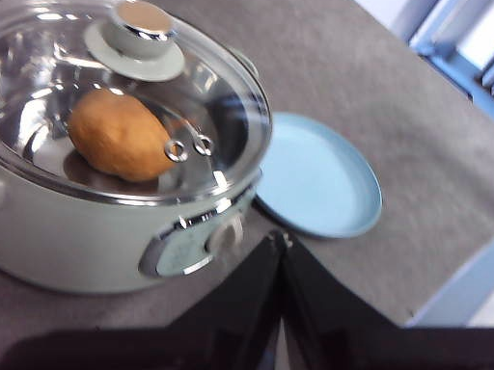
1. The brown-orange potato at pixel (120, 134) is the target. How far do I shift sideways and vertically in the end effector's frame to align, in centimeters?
Go 12.6 cm left and 3.3 cm down.
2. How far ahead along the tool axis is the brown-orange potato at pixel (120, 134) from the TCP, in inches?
Around 8.4 in to go.
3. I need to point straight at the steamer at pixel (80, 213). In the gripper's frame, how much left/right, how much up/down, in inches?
Move the gripper 4.7 in left and 2.1 in down.
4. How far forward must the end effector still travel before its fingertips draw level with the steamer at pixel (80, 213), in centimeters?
The steamer at pixel (80, 213) is 12.2 cm ahead.
